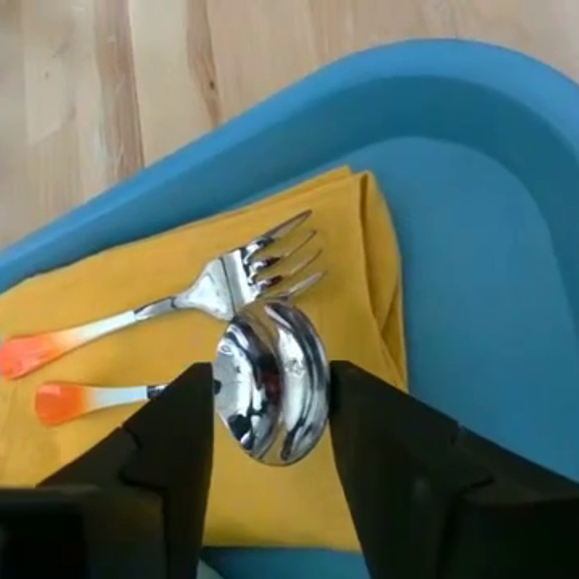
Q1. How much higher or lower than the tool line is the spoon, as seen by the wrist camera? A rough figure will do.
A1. Up by 3 millimetres

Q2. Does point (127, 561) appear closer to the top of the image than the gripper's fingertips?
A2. No

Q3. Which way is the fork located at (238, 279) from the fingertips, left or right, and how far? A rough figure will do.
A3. Left by 3 millimetres

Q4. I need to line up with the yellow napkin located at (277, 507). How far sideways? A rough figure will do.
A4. Right by 9 millimetres

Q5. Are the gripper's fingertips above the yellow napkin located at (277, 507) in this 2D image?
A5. Yes

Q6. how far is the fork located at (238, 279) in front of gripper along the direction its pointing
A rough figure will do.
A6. 79 millimetres

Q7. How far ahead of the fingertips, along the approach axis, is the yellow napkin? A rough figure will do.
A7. 39 millimetres

